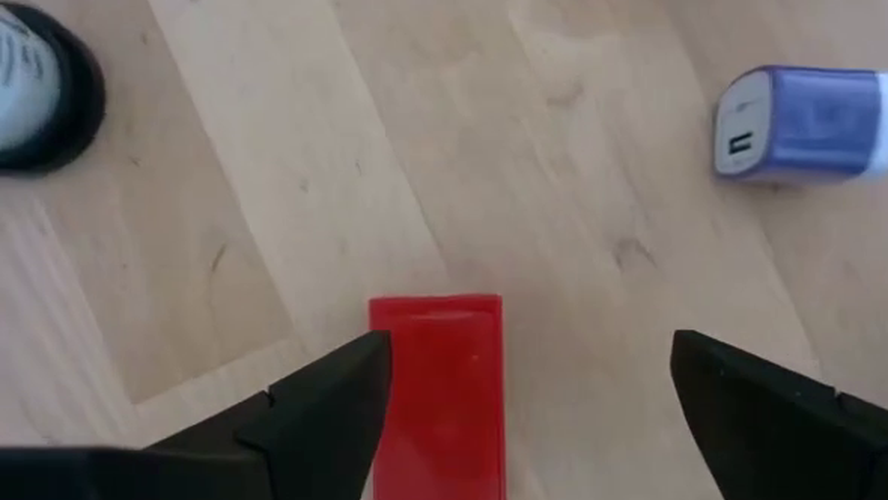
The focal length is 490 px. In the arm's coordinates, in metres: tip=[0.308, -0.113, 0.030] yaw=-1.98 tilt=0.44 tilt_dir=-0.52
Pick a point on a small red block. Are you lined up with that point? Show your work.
Small red block: pixel (438, 410)
Where the gripper would land: (514, 341)
Error right in the picture ≈ -0.021 m
Error up in the picture ≈ -0.016 m
Picture right, in the arm's axes = (cos(yaw), sin(yaw)) = (cos(-1.98), sin(-1.98)) = (-0.398, -0.917)
Picture up, in the arm's axes = (-sin(yaw), cos(yaw)) = (0.917, -0.398)
Move = error right × picture right + error up × picture up = -0.021 × (-0.398, -0.917) + (-0.016) × (0.917, -0.398) = (-0.006, 0.026) m
New position = tip + move = (0.308, -0.113) + (-0.006, 0.026) = (0.302, -0.087) m
Length of the move = √((-0.006)² + 0.026²) = 0.027 m
Lined up (within 0.02 m)? 0.027 ≥ 0.02, so no
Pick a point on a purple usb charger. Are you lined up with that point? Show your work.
Purple usb charger: pixel (808, 124)
Where the gripper would land: (514, 341)
Error right in the picture ≈ 0.069 m
Error up in the picture ≈ 0.055 m
Picture right, in the arm's axes = (cos(yaw), sin(yaw)) = (cos(-1.98), sin(-1.98)) = (-0.398, -0.917)
Picture up, in the arm's axes = (-sin(yaw), cos(yaw)) = (0.917, -0.398)
Move = error right × picture right + error up × picture up = 0.069 × (-0.398, -0.917) + 0.055 × (0.917, -0.398) = (0.023, -0.085) m
New position = tip + move = (0.308, -0.113) + (0.023, -0.085) = (0.331, -0.198) m
Length of the move = √(0.023² + (-0.085)²) = 0.088 m
Lined up (within 0.02 m)? 0.088 ≥ 0.02, so no
